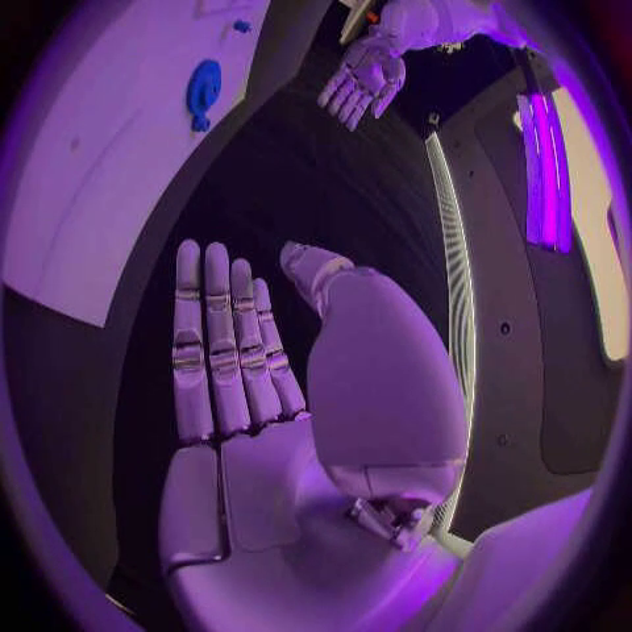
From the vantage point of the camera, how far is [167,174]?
152 mm
